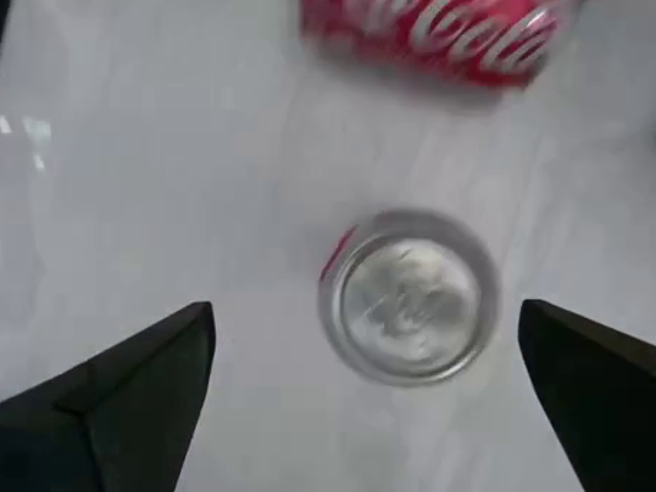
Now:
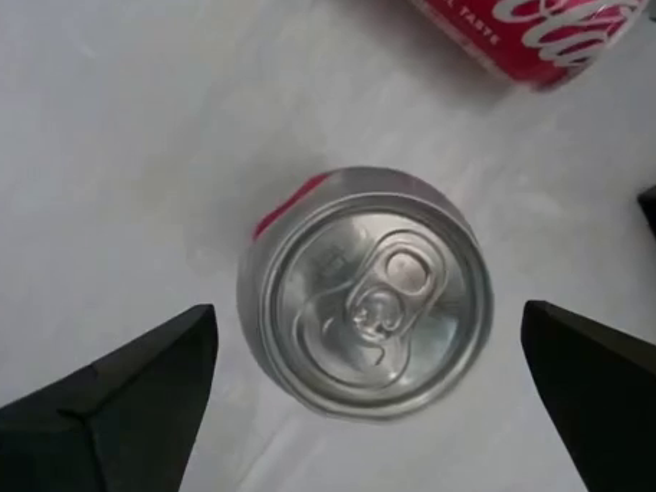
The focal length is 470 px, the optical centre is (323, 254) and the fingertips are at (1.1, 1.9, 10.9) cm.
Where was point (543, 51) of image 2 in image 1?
[503, 67]
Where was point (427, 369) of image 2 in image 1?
[462, 338]
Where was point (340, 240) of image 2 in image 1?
[370, 271]
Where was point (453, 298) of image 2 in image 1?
[461, 285]
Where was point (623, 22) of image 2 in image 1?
[556, 21]
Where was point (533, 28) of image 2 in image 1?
[488, 52]
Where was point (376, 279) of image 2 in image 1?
[402, 289]
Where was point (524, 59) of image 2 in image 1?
[493, 77]
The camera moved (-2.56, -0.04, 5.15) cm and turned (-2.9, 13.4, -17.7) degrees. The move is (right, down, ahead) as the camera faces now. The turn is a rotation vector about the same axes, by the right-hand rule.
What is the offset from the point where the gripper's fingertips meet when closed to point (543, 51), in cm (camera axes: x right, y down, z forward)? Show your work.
Same point in image 1: (503, 67)
Lens distortion: small
With the camera's turn undone = (503, 67) rotated by (2.9, -13.4, 17.7) degrees = (437, 98)
Disparity in x = 437 - 543 = -106 px
Pixels from centre = 437 - 323 = 114 px
Depth = (focal length · move right - pixels from centre · move ahead) / disparity = (470 · (-2.56) - 114 · 5.15) / (-106) = (-1203.2 - 587.1) / (-106) = -1790.3 / (-106) = 16.9 cm
Right of the camera = (x - centre x) · depth / focal length = (543 - 323) · 16.9 / 470 = 7.9 cm
Down from the camera = (y - centre y) · depth / focal length = (51 - 254) · 16.9 / 470 = -7.3 cm
Offset = (right, down, depth) - fingertips = (7.9, -7.3, 16.9) - (1.1, 1.9, 10.9) = (6.8, -9.2, 6.0) cm
Between the fingers? no
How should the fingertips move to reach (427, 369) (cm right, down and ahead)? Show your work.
Same point in image 1: (462, 338)
Lens distortion: small
With the camera's turn undone = (462, 338) rotated by (2.9, -13.4, 17.7) degrees = (322, 332)
Disparity in x = 322 - 427 = -105 px
Pixels from centre = 322 - 323 = -1 px
Depth = (focal length · move right - pixels from centre · move ahead) / disparity = (470 · (-2.56) - (-1) · 5.15) / (-105) = (-1203.2 - (-5.15)) / (-105) = -1198.05 / (-105) = 11.4 cm
Right of the camera = (x - centre x) · depth / focal length = (427 - 323) · 11.4 / 470 = 2.5 cm
Down from the camera = (y - centre y) · depth / focal length = (369 - 254) · 11.4 / 470 = 2.8 cm
Offset = (right, down, depth) - fingertips = (2.5, 2.8, 11.4) - (1.1, 1.9, 10.9) = (1.4, 0.9, 0.5) cm
Between the fingers? yes
